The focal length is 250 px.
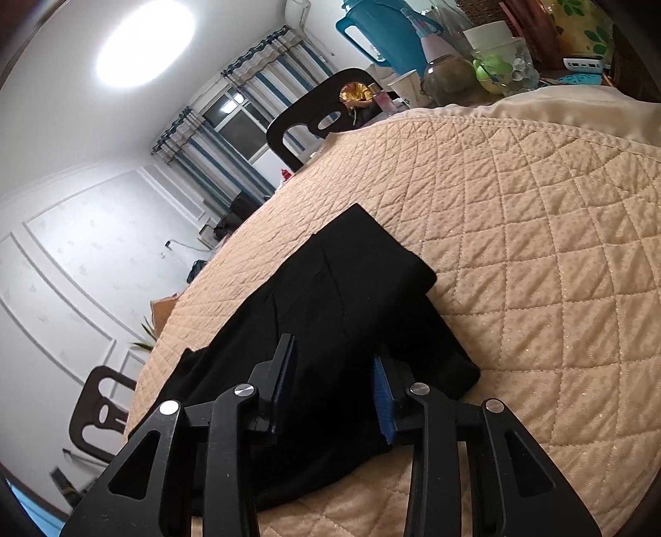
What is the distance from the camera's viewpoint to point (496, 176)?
0.154 meters

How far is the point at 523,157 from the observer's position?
0.138 metres

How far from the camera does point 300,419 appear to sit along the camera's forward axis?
113 mm

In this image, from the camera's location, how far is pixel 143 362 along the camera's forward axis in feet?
4.803

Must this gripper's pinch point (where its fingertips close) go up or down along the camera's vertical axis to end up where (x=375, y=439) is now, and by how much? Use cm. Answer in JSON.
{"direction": "down", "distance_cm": 3.7}

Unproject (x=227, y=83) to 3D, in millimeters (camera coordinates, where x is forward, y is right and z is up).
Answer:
(3124, -1726, 3266)

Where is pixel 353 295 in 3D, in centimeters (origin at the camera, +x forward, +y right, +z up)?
(13.4, 1.3, -1.0)

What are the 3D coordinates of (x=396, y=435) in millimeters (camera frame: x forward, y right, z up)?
(62, 20, -46)

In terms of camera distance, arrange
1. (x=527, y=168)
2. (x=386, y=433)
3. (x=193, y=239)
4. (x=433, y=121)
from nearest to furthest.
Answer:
(x=386, y=433), (x=527, y=168), (x=433, y=121), (x=193, y=239)

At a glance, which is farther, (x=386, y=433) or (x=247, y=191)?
(x=247, y=191)

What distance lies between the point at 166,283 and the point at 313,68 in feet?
13.090

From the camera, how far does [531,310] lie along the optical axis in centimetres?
8.9

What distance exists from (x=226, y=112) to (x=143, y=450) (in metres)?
4.777

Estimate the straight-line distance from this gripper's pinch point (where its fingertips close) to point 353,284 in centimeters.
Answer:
3.6

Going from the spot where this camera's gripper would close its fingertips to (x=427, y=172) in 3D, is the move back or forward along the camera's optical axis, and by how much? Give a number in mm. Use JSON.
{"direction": "forward", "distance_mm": 95}

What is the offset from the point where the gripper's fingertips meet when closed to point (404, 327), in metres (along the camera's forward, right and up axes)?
(-0.018, 0.033, 0.013)

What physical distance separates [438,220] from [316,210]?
221 mm

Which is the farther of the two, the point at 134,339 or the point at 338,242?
the point at 134,339

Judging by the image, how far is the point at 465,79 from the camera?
27.5 cm

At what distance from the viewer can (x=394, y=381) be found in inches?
3.08

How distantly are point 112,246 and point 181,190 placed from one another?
7.245 ft

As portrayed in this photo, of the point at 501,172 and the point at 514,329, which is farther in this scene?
the point at 501,172

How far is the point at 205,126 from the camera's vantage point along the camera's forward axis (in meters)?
3.407

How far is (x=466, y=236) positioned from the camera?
0.145 m

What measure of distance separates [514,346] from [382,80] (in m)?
3.025

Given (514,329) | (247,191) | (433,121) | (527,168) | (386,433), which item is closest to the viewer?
(386,433)

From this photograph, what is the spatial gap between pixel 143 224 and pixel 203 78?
2.636 meters
